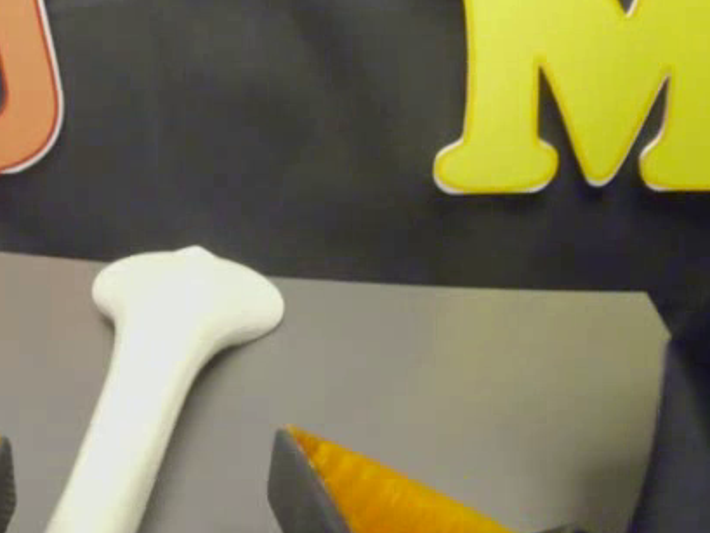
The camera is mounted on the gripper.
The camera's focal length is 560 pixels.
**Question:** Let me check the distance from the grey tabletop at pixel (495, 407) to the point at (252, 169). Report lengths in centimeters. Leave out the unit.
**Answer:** 35

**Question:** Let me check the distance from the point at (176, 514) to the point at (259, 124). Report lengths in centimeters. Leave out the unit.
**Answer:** 39

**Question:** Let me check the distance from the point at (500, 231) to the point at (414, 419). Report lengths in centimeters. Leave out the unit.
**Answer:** 32

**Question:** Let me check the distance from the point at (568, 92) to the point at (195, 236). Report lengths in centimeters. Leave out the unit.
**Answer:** 39

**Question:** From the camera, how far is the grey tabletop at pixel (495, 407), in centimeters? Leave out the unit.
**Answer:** 26

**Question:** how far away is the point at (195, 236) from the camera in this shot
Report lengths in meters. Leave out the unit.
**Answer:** 0.54

